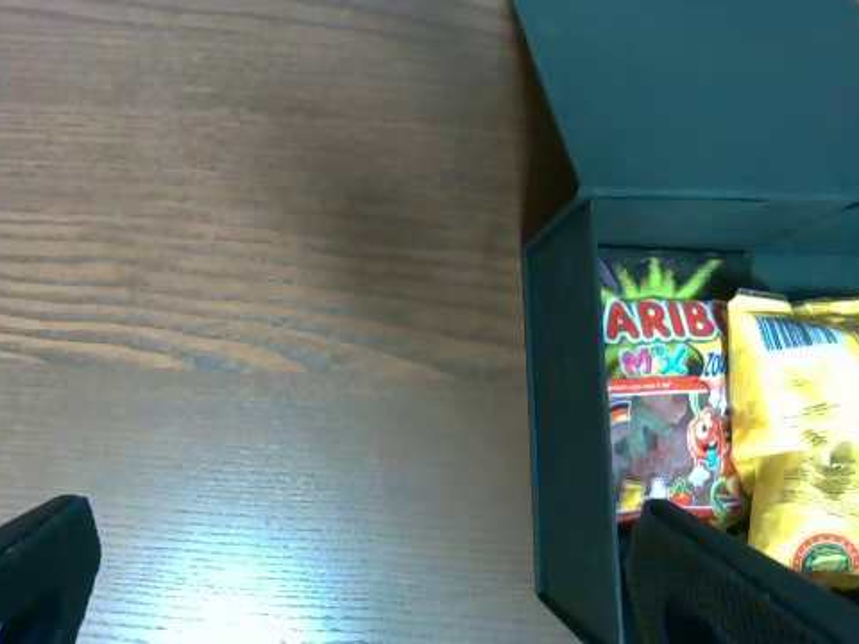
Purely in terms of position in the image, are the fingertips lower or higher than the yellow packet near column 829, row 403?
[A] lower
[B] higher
[A]
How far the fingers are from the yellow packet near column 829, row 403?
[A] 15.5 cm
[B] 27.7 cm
[B]
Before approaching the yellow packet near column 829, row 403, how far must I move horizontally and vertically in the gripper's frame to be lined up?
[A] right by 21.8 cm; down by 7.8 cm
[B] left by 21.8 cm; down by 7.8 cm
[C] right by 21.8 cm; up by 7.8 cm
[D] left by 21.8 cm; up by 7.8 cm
[A]
